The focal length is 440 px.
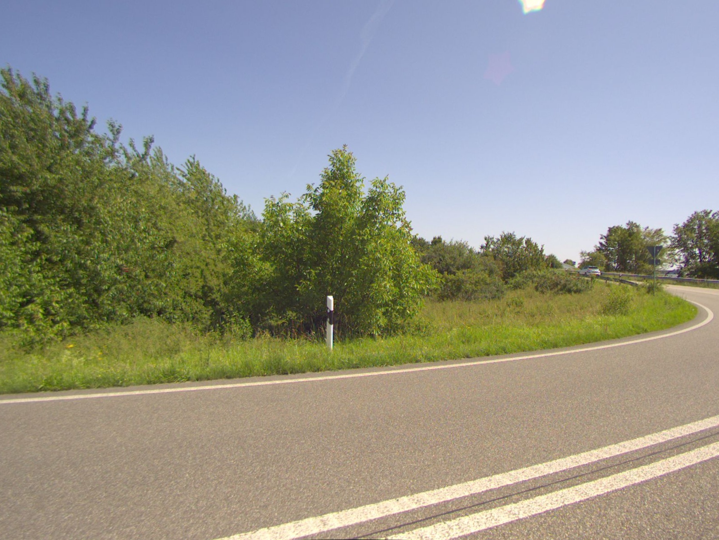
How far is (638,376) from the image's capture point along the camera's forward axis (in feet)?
21.8

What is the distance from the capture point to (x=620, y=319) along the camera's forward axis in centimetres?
1290

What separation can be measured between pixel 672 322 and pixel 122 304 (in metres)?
16.6

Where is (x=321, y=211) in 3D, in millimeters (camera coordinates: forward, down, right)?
(11838, -1492, -1006)

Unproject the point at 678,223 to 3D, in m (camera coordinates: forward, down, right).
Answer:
(52.99, -5.32, 37.99)

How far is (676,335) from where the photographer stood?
36.6ft

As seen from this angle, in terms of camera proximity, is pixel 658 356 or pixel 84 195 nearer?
pixel 658 356

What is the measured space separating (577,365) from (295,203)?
9121 millimetres

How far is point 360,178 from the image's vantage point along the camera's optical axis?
11.8 metres

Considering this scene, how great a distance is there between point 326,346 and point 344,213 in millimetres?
4768

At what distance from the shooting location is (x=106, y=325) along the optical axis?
1154 centimetres

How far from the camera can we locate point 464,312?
47.2 feet

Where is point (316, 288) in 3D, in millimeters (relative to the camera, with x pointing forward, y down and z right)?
(11495, 463, -1117)

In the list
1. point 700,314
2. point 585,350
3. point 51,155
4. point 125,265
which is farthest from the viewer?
point 700,314

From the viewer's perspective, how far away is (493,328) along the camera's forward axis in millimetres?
11536

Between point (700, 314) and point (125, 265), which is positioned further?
point (700, 314)

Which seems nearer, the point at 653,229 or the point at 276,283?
the point at 276,283

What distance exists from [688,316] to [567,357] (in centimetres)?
1104

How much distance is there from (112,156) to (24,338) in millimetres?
11556

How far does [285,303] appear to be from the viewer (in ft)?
40.1

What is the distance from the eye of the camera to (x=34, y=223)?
12683 mm

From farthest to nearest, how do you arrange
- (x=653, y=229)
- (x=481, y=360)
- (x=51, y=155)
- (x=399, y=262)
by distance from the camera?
(x=653, y=229) → (x=51, y=155) → (x=399, y=262) → (x=481, y=360)

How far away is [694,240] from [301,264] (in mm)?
56039
